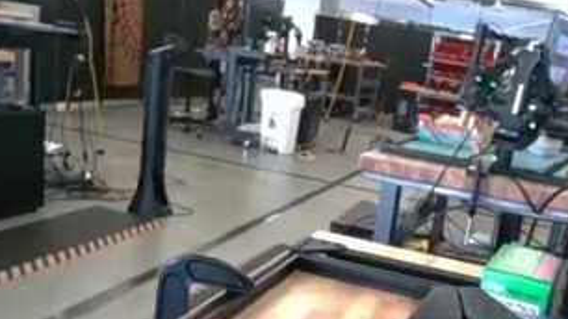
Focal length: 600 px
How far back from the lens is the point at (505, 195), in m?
I'd say 1.683 m.
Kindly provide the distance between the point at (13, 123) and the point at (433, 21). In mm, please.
Straight line: 3428 mm.
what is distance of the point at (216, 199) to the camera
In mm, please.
4372 mm or so.
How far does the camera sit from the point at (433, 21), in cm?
The depth is 532.7 cm.
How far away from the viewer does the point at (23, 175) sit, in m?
The depth is 3.629 m.
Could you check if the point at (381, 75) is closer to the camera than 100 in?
No
